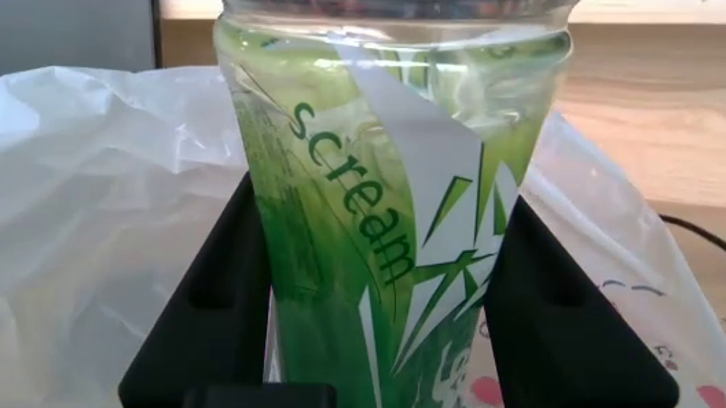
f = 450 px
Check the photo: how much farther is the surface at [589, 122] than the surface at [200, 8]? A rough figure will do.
It's 61 mm farther away.

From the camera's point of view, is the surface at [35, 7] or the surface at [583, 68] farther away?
The surface at [583, 68], it's more distant.

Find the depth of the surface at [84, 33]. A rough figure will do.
About 317 mm.

